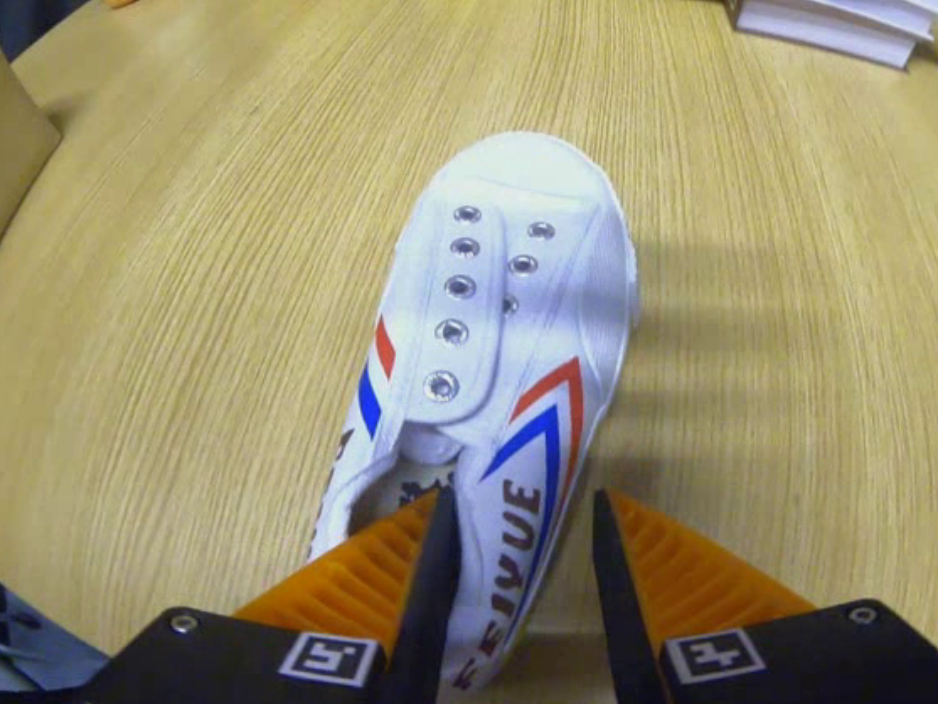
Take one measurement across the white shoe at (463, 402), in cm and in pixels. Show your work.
Physical size ≈ 6.9 cm
Edge pixels: (363, 373), (591, 440)
Size in pixels = √((591 - 363)² + (440 - 373)²) = 238 px
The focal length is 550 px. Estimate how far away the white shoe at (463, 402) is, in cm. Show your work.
Depth = focal length · physical size / size in pixels = 550 · 6.9 / 238 = 15.9 cm
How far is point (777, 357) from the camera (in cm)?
21.3
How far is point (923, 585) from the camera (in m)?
0.15
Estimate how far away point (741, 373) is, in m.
0.21
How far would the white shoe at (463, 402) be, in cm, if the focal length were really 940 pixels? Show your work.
Depth = focal length · physical size / size in pixels = 940 · 6.9 / 238 = 27.3 cm
